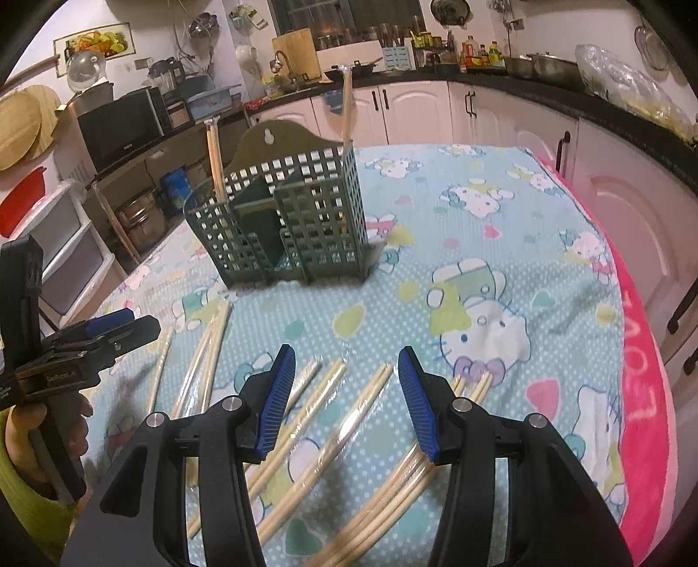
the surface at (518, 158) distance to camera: 44 cm
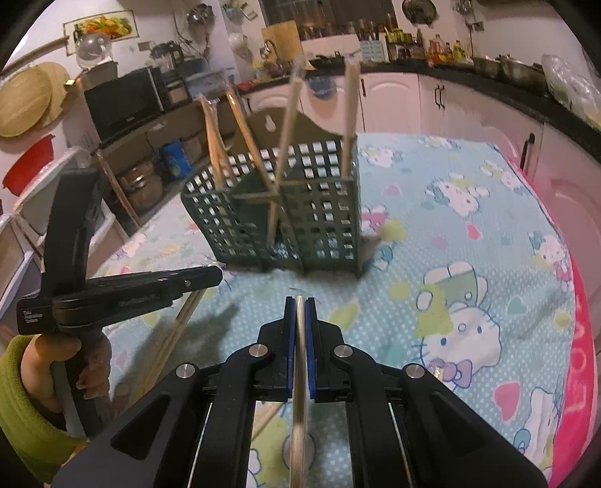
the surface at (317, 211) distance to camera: 20 cm
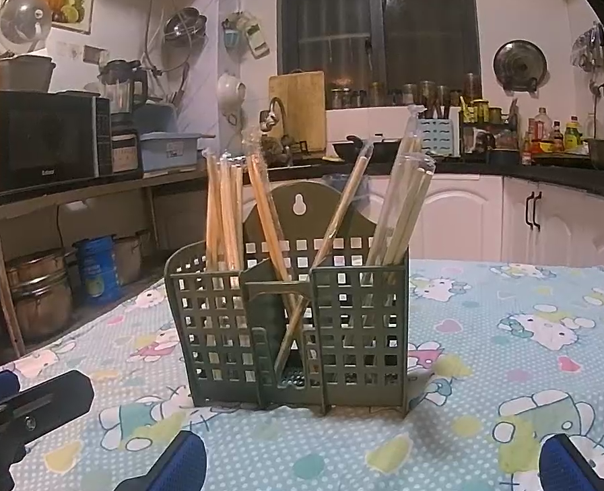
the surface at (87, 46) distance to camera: 148 cm
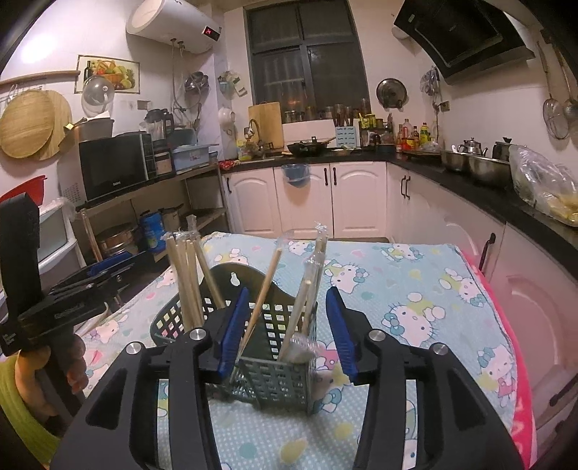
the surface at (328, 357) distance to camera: 28 cm
